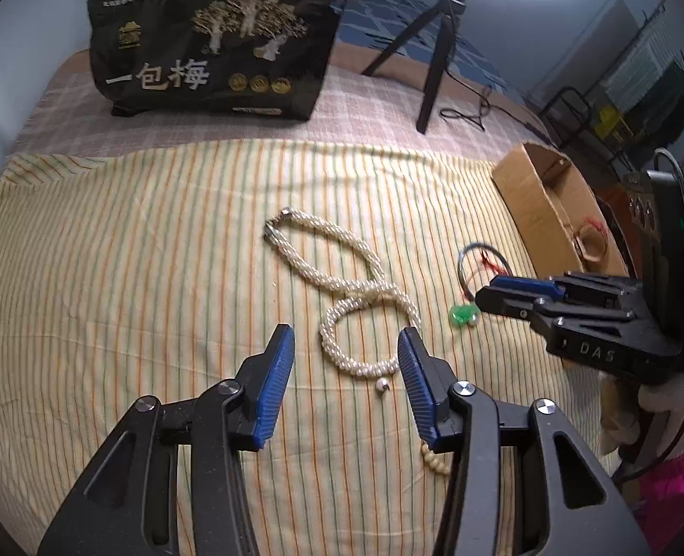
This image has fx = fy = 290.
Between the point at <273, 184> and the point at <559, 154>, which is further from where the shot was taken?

the point at <559, 154>

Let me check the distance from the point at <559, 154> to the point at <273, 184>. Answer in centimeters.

~38.5 cm

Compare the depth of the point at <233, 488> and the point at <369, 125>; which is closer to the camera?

the point at <233, 488>

